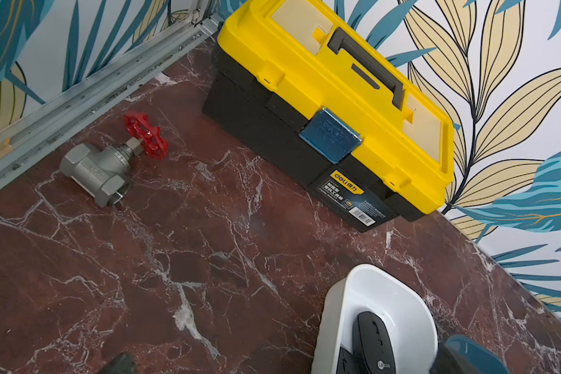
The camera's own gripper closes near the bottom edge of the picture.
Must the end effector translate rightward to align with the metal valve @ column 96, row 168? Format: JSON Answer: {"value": false}
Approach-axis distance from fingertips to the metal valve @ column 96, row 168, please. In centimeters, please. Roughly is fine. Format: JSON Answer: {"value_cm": 25}
